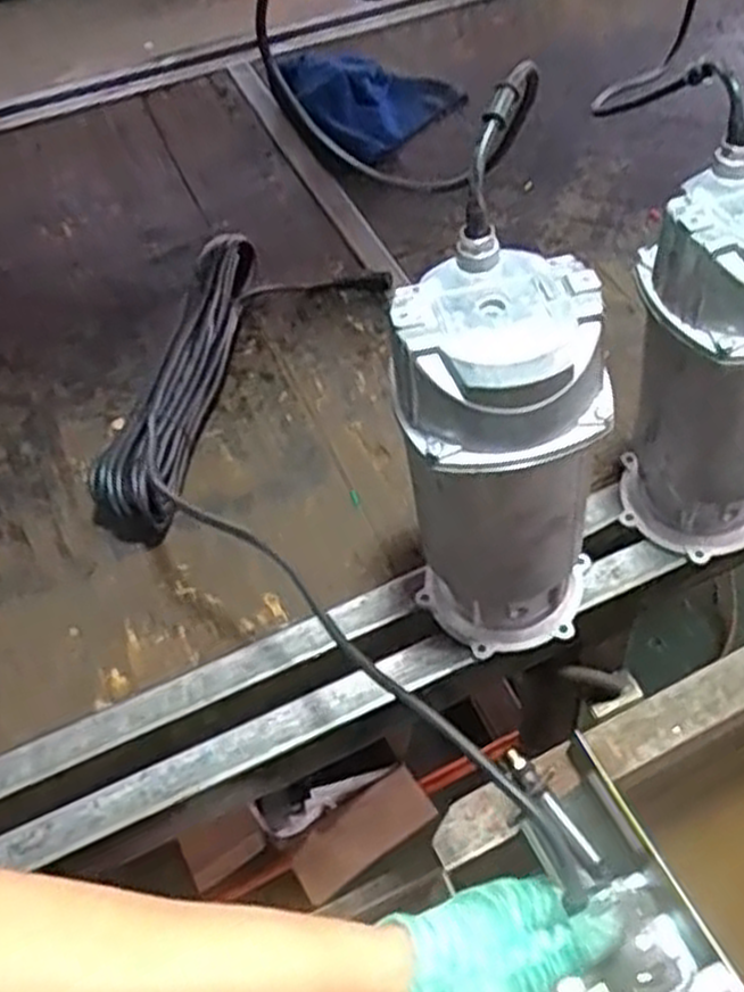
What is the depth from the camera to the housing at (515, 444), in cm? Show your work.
Opposite edges: (491, 229), (534, 648)
Actual span parallel to the image plane: about 29.2 cm
Span in the image = sqrt((534 - 491)^2 + (648 - 229)^2) = 421 px
Focal length: about 900 px
Distance from the camera = focal length * actual span / span in the image = 900 * 29.2 / 421 = 62.4 cm
